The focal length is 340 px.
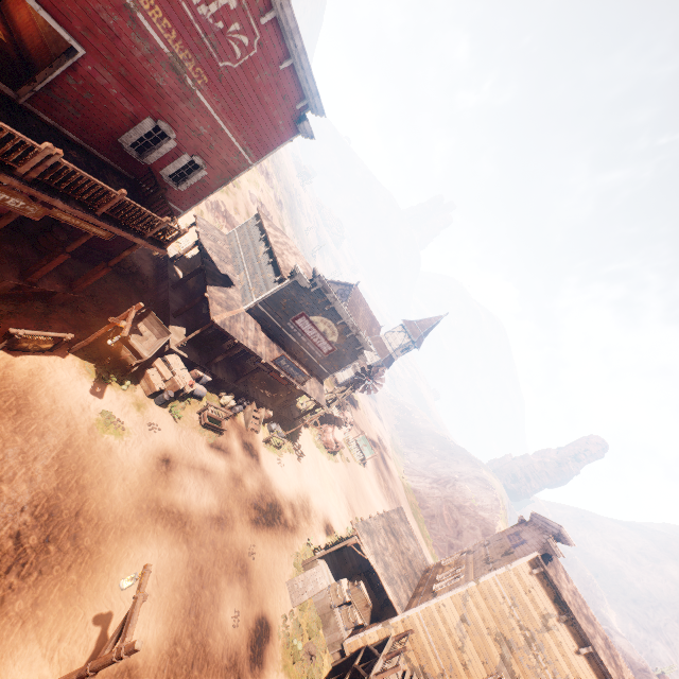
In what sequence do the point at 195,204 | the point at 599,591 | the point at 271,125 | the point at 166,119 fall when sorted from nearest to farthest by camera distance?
1. the point at 166,119
2. the point at 271,125
3. the point at 195,204
4. the point at 599,591

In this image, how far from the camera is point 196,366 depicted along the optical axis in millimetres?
17906

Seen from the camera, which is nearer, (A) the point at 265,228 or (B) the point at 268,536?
(B) the point at 268,536

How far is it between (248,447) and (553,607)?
54.0ft

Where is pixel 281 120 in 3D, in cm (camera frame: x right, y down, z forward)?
(-243, -922, 1429)

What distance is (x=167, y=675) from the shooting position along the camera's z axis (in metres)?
9.77

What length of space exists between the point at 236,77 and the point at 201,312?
12416mm

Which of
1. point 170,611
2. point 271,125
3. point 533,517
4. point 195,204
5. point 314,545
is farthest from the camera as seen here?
point 533,517

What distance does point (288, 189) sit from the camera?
257ft

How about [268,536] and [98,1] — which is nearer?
[98,1]

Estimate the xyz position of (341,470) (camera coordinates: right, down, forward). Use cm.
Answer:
(15, 1269, 3288)

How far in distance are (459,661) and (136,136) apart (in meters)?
24.8

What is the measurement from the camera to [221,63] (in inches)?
435

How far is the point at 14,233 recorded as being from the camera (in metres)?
11.9

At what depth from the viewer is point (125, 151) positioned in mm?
12047

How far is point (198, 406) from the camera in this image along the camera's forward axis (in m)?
17.9

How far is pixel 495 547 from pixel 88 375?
23.0 m

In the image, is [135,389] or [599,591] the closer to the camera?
[135,389]

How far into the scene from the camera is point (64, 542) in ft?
30.3

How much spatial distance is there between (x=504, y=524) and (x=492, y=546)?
48.9 m

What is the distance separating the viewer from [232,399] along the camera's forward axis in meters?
21.4

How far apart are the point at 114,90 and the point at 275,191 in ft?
195

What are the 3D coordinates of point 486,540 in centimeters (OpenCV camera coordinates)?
(1030, 1409, 2380)
